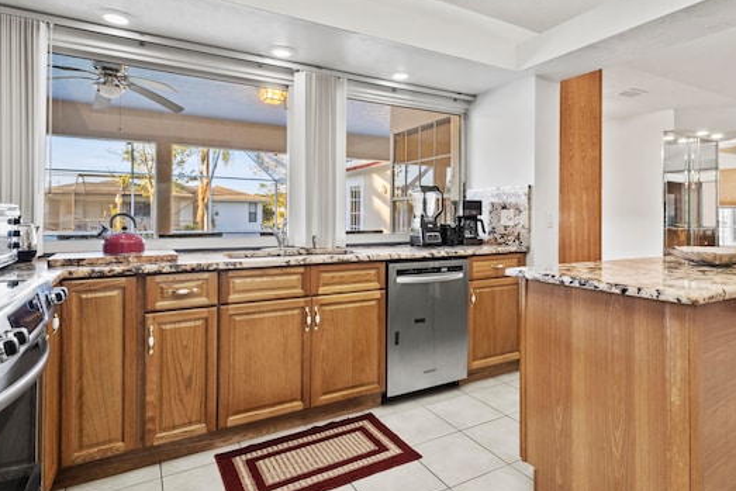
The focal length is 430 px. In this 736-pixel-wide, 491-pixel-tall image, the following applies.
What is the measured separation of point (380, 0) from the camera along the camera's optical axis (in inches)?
97.4

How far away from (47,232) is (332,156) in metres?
1.74

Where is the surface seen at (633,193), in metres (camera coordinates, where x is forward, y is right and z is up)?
(5.16, 3.31, 0.65)

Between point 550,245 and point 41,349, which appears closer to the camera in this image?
point 41,349

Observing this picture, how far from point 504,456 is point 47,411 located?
1992 millimetres

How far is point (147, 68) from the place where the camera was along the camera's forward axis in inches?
104

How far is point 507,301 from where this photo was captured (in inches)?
123

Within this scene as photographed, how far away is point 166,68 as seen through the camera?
2.68 metres

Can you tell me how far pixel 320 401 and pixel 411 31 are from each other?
7.47 ft

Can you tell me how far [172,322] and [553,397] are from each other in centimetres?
175

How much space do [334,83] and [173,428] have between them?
2.30 m

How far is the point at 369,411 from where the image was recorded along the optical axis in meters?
2.68

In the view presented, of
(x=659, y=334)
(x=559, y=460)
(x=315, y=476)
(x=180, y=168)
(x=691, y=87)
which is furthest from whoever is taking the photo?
(x=691, y=87)

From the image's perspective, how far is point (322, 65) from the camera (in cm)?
297

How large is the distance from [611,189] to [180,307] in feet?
17.2

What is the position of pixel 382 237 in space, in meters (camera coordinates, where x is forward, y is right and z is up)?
(3.54, 0.12, 0.07)

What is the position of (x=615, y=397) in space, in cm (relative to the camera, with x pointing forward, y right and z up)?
(149, 87, -53)

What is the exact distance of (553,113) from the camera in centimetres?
322

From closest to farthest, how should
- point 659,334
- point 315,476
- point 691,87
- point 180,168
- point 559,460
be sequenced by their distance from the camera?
point 659,334 → point 559,460 → point 315,476 → point 180,168 → point 691,87

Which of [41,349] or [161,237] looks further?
[161,237]

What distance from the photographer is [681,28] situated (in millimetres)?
2265

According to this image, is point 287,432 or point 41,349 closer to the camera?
point 41,349

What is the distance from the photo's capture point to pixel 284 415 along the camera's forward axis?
2.45 m
